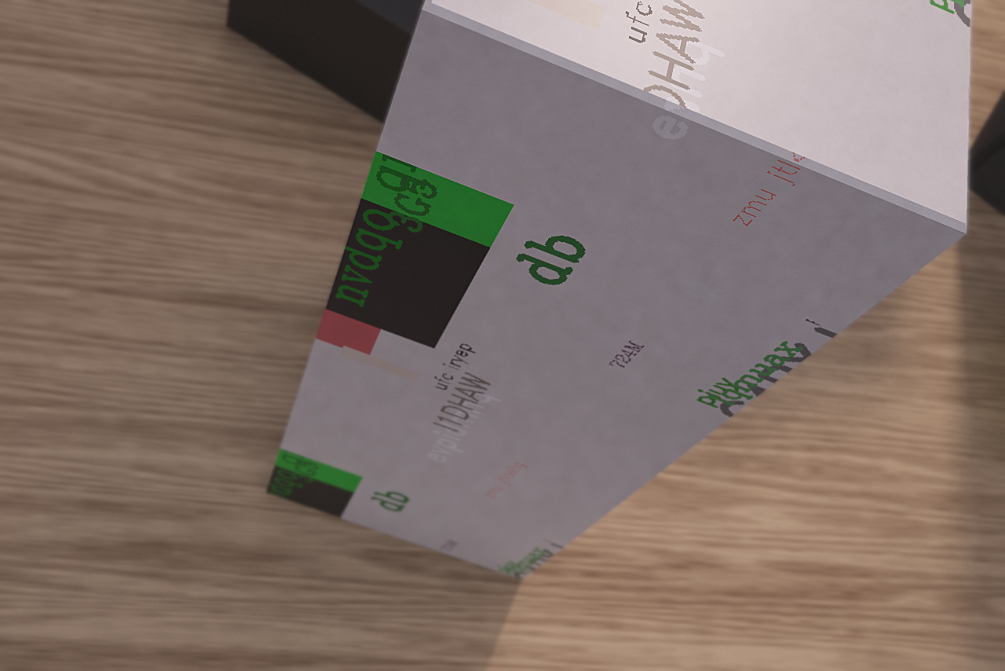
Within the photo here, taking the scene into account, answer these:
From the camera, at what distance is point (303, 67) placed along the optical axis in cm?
34.6

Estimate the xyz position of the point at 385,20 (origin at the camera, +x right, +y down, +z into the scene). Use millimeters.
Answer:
(-34, -92, 313)

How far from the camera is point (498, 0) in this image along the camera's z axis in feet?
0.424

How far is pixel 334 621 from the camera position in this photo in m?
0.277

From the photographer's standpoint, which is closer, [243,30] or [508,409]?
[508,409]

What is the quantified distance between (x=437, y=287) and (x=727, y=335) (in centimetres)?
4.8

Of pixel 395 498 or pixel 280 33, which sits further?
pixel 280 33

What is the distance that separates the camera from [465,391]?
20.7cm

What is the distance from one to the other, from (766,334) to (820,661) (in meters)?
0.181

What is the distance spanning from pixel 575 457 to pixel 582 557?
3.63 inches

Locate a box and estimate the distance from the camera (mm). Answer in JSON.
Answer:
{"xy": [613, 248], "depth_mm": 157}

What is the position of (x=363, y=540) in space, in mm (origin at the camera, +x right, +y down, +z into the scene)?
(-37, 55, 288)

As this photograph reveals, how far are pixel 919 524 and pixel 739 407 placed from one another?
0.187 metres

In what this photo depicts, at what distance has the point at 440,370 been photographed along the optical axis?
202 millimetres

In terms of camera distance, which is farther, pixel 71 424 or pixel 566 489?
pixel 71 424

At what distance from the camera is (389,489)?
0.261 m

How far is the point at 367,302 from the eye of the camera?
187 mm

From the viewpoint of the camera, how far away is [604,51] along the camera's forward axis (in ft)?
0.429
